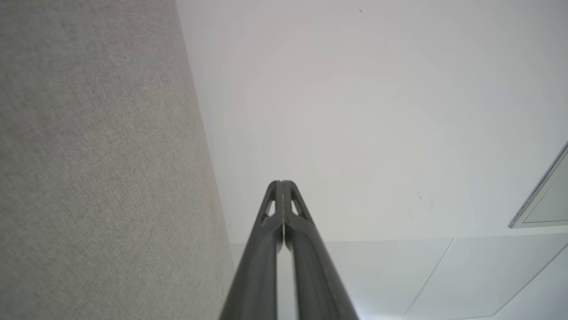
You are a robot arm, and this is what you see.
viewer distance to point (274, 135) (millimetres) ... 617
closest to lens, point (375, 126) or point (73, 61) ... point (73, 61)
point (270, 71) z-depth (millimetres) ... 531
point (85, 103) range from camera (millimetres) ... 157
